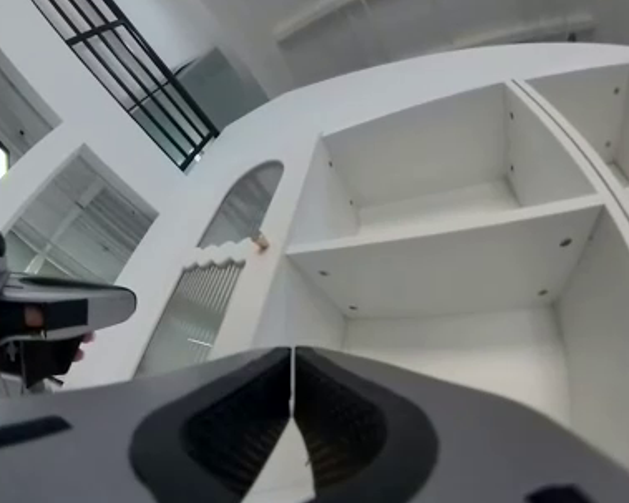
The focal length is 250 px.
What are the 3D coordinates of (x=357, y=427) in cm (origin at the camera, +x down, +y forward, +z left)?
(5.5, 7.1, -1.4)

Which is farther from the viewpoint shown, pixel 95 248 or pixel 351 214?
pixel 95 248

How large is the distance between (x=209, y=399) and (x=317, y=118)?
1.39m

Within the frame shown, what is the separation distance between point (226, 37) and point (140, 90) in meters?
1.58

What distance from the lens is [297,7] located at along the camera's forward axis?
2.80m

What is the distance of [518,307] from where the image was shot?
1.181ft

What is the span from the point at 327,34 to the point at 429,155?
4.14 meters

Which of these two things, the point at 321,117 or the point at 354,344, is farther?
the point at 321,117

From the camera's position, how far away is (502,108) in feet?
1.24

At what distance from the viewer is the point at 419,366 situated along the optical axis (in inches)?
15.89

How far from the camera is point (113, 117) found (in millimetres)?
1366

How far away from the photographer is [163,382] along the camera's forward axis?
6.7cm

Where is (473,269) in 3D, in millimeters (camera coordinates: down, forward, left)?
(27, 298, -205)

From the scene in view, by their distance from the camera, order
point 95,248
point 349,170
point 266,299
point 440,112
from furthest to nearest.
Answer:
1. point 95,248
2. point 349,170
3. point 440,112
4. point 266,299

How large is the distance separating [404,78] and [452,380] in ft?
4.28

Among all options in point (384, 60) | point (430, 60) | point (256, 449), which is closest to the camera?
point (256, 449)

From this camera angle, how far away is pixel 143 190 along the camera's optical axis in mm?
1598

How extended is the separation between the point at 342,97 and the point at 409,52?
325.9 cm

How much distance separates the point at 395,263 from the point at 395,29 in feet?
14.56

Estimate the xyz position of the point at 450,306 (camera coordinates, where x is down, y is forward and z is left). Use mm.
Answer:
(93, 389, -223)

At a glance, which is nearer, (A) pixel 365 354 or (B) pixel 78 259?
(A) pixel 365 354

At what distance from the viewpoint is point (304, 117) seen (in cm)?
134.5

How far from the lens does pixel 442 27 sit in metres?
2.75
